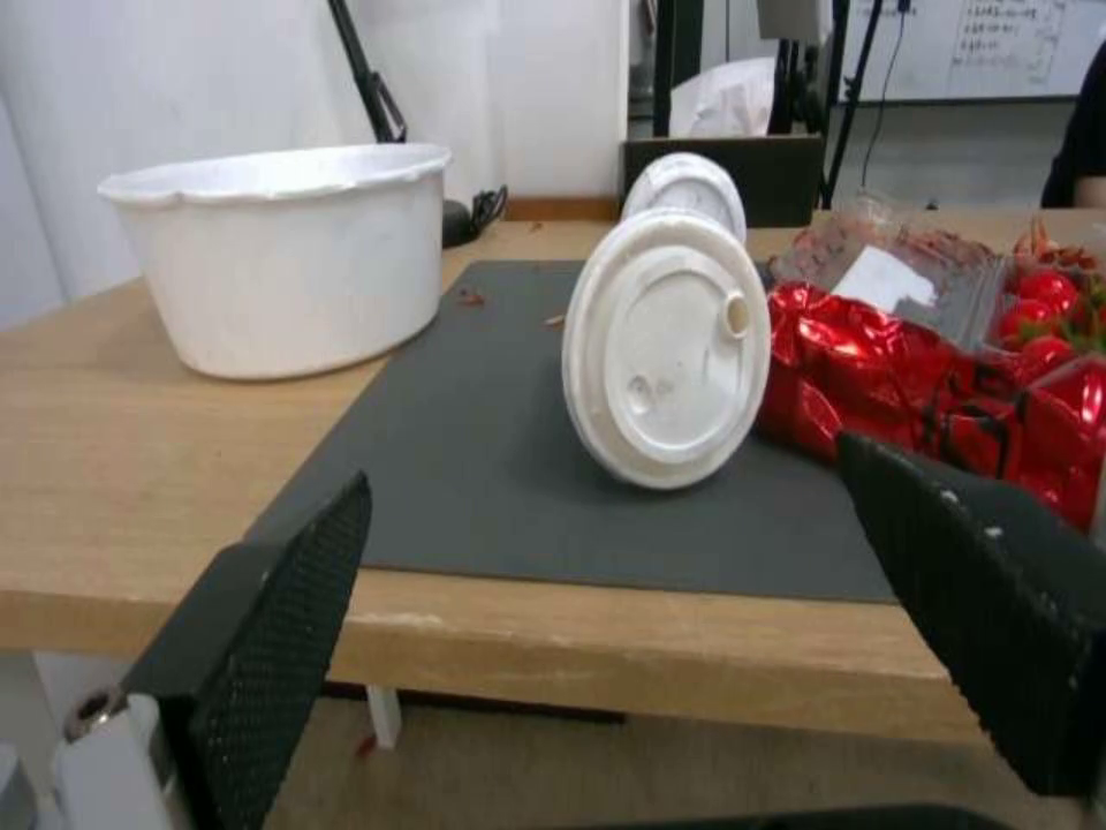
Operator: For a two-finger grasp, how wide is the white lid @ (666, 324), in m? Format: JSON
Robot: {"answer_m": 0.086}
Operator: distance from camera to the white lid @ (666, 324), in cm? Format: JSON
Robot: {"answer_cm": 22.2}
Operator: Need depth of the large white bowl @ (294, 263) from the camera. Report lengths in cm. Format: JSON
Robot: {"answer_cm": 32.9}
